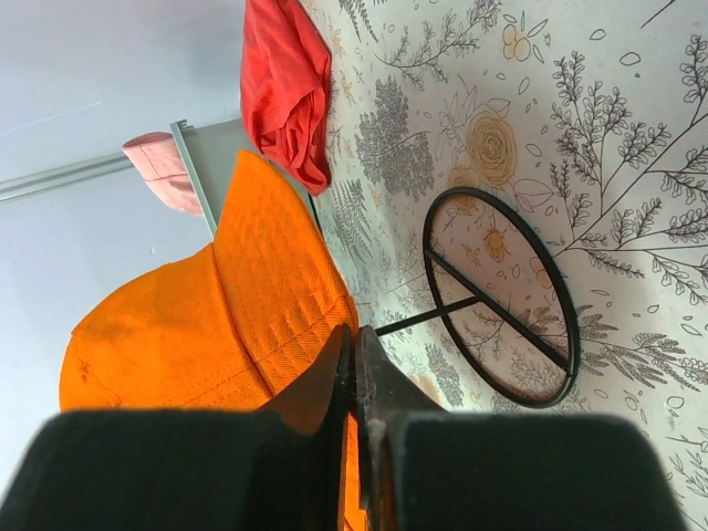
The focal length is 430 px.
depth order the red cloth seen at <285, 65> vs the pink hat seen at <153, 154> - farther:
The pink hat.
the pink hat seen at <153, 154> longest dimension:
9.8 cm.
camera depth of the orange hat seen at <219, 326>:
17.7 cm.
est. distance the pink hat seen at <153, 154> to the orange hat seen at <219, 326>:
43.4 cm.
